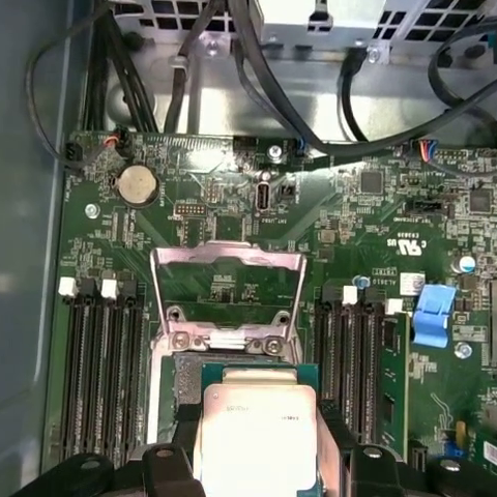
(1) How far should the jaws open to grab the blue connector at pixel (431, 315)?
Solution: 0.7 inches
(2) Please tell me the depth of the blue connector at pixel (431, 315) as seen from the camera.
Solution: 8.1 inches
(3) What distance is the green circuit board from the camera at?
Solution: 8.5 inches
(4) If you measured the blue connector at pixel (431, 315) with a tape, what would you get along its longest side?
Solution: 1.2 inches
